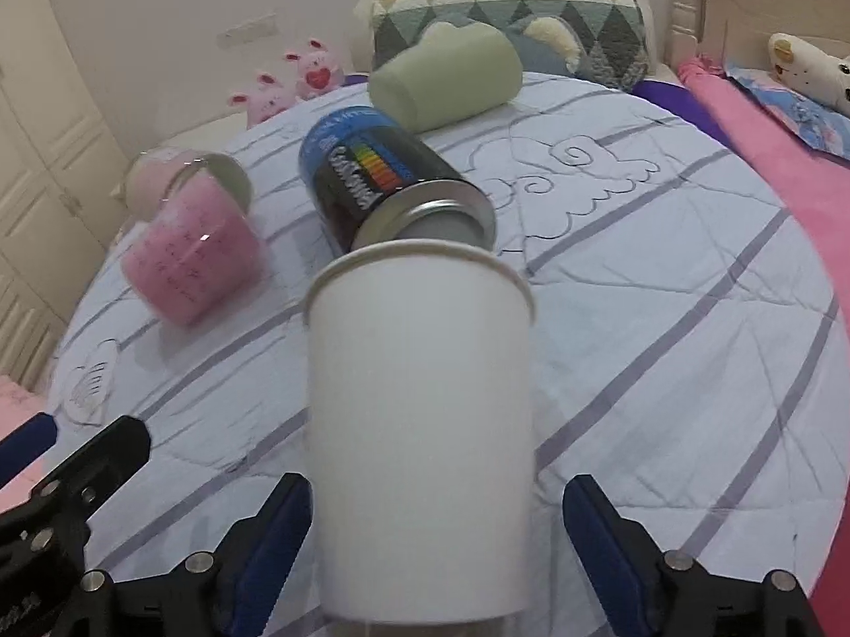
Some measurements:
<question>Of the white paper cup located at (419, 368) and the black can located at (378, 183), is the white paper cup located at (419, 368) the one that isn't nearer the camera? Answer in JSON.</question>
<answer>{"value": "no"}</answer>
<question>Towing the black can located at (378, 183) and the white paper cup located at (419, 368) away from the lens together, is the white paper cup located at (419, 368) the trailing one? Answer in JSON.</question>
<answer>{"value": "yes"}</answer>
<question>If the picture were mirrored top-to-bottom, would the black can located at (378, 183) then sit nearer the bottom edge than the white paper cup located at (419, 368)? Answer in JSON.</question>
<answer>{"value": "yes"}</answer>
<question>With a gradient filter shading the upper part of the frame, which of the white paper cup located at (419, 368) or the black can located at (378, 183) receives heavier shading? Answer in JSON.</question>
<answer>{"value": "the black can"}</answer>
